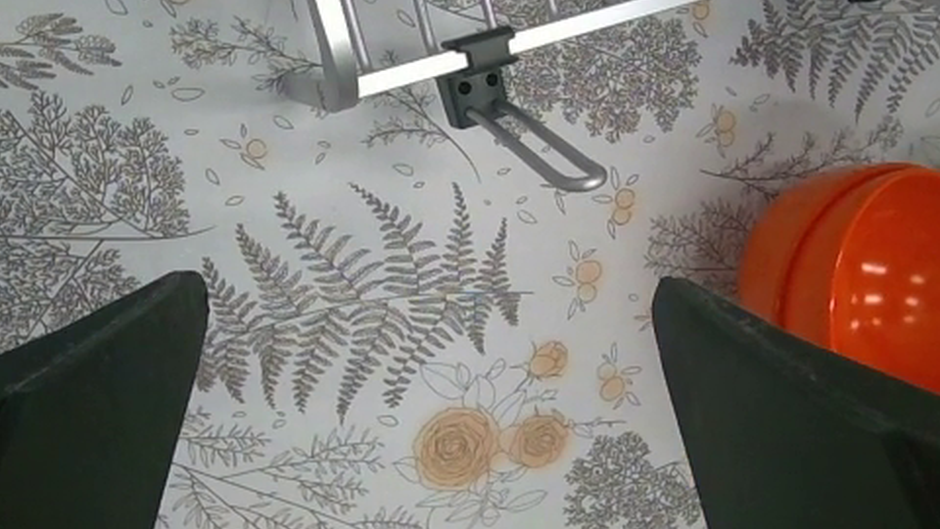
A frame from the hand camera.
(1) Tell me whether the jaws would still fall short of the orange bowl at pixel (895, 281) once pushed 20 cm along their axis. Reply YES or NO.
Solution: NO
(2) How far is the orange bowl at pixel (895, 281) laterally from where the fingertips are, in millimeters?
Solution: 212 mm to the right, approximately.
